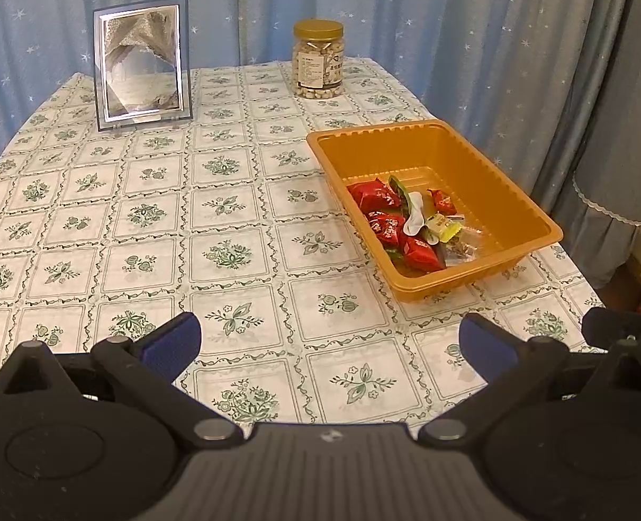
The distance between the lens and the spot at pixel (562, 100) is 44.4 inches.
From where the picture was taken, the spot at pixel (253, 258) is about 16.8 inches away.
In the real scene, the spot at pixel (253, 258) and the spot at pixel (576, 369) are separated by 14.7 inches, point to point.
The distance separating the spot at pixel (23, 36) and the spot at pixel (562, 100) is roughly 66.1 inches.
In this image, the depth of the spot at pixel (23, 36) is roughly 25.5 inches.
The spot at pixel (576, 369) appears at a camera distance of 3.1 inches.
From the lens, the spot at pixel (270, 356) is about 13.6 inches away.
When the spot at pixel (301, 376) and the spot at pixel (556, 302) are compared by distance to the camera, the closer is the spot at pixel (301, 376).
